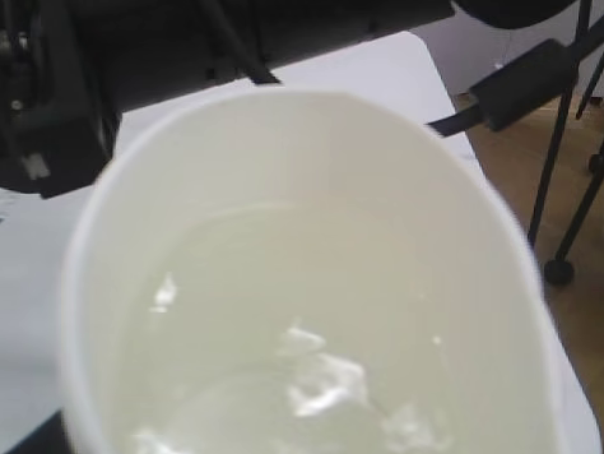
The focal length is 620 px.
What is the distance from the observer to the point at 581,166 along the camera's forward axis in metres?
1.75

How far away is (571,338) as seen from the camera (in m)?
1.28

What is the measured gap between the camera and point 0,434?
8.31 inches

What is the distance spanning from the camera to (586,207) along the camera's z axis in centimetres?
130.9

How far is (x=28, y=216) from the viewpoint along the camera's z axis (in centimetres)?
29.8

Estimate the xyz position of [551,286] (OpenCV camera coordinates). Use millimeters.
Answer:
(536, 128, 1395)

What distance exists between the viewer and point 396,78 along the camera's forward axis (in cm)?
46.0

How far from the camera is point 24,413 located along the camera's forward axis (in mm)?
218

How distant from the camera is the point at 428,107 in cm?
43.0

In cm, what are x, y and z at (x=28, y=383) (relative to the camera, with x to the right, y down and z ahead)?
(-10.1, 5.8, 22.8)

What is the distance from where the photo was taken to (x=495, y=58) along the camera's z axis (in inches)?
74.61

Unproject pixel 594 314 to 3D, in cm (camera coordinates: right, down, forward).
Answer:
(60.3, 18.1, 134.5)
